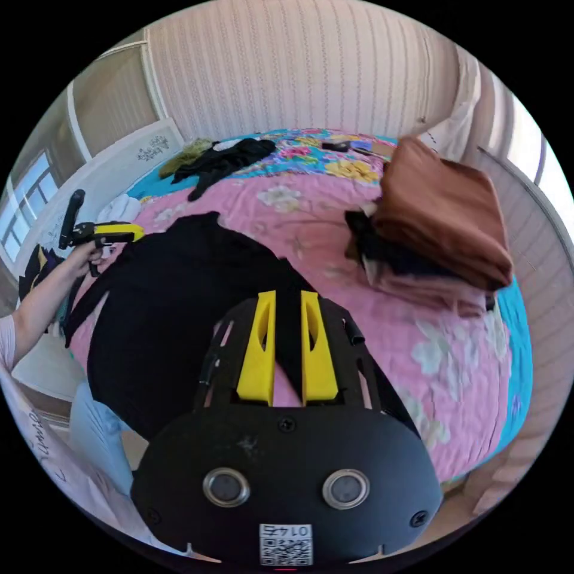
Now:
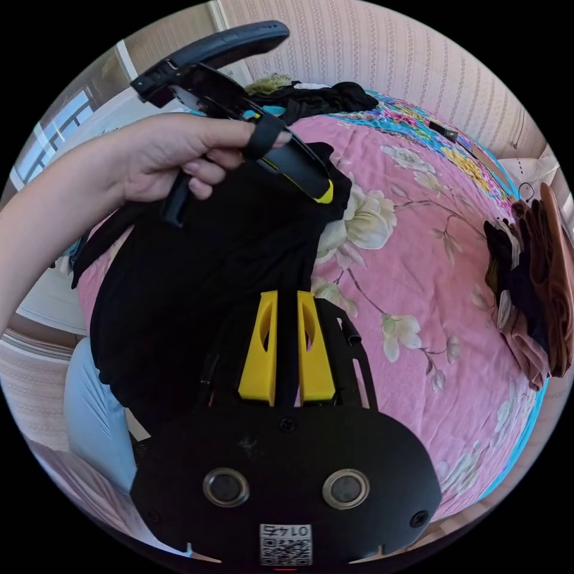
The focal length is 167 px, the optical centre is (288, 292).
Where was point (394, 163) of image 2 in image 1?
[262, 205]
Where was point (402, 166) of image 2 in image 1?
[268, 204]
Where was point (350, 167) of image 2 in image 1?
[229, 222]
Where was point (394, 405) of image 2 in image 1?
hidden
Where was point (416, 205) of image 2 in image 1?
[271, 231]
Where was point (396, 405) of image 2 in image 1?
hidden
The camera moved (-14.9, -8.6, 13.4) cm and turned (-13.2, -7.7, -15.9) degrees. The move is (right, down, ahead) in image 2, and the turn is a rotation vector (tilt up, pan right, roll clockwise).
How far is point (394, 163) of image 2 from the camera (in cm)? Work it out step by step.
Match in image 1: (262, 205)
Lens distortion: too large to triangulate
Depth by eye ≈ 23.6 cm
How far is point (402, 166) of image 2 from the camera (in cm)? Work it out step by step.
Match in image 1: (268, 204)
Lens distortion: too large to triangulate
Depth by eye ≈ 23.1 cm
